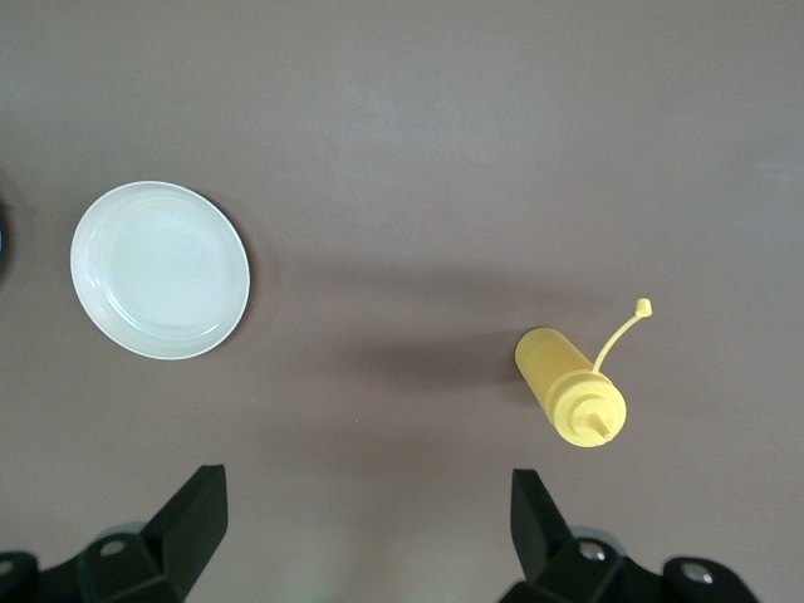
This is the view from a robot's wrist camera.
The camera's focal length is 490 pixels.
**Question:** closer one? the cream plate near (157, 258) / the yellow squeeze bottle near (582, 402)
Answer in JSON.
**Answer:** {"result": "yellow squeeze bottle"}

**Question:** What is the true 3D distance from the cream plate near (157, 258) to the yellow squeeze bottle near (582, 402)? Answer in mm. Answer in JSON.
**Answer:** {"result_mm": 467}

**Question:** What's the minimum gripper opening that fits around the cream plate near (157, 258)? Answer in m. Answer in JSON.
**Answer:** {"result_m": 0.200}

